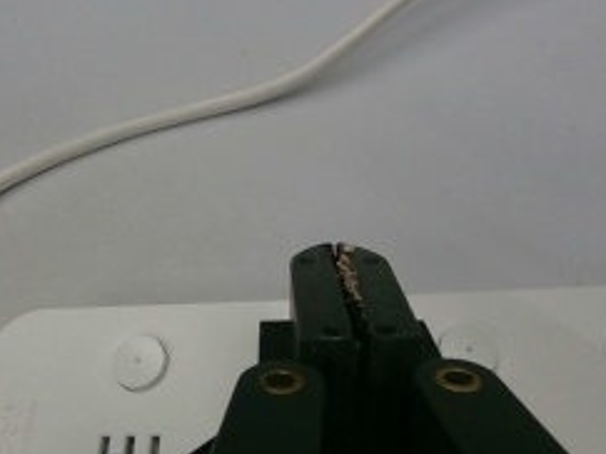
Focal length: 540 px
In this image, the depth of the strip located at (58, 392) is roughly 13.8cm.
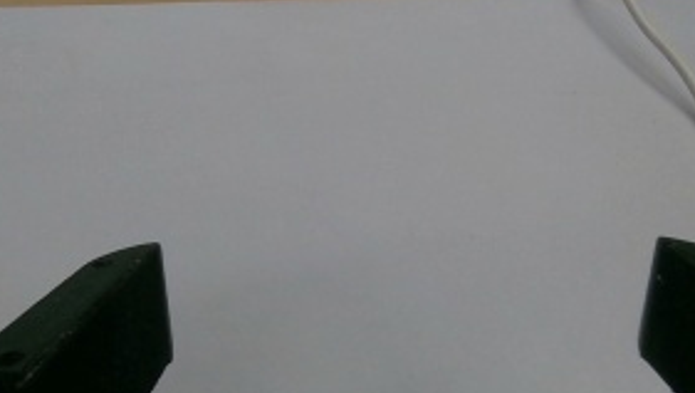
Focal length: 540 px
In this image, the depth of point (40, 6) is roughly 39.6cm.
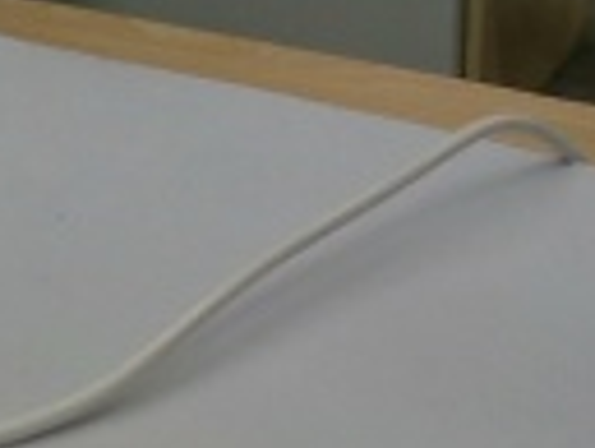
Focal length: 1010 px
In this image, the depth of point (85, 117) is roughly 52.0cm.
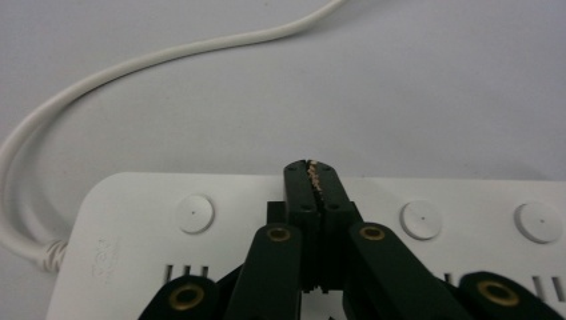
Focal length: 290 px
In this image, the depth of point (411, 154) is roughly 14.9cm.
